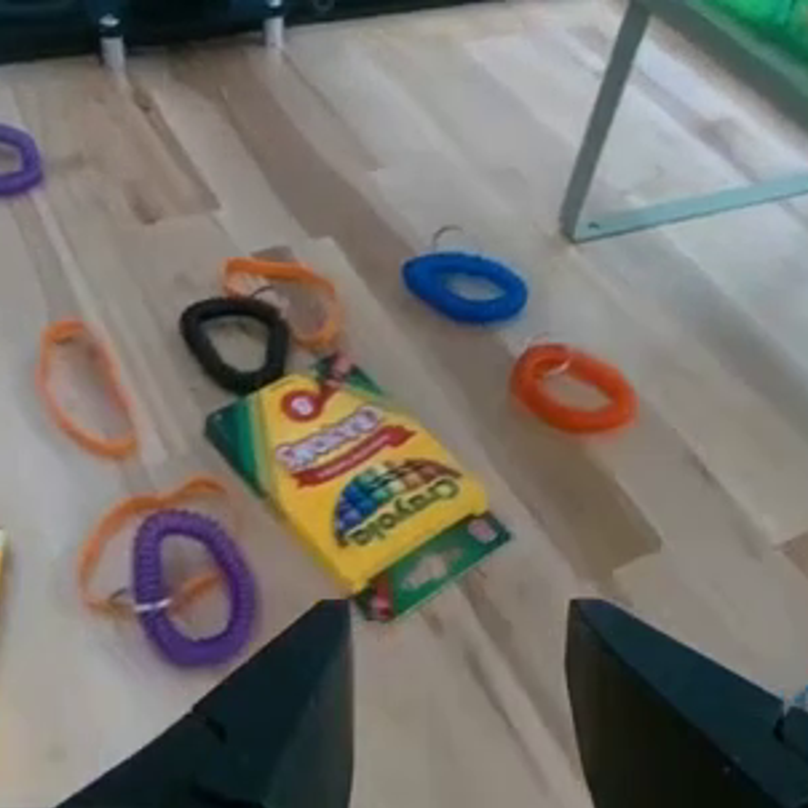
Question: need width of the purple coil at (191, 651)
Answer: About 1.7 inches

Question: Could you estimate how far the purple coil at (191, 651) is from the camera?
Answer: About 11.4 inches

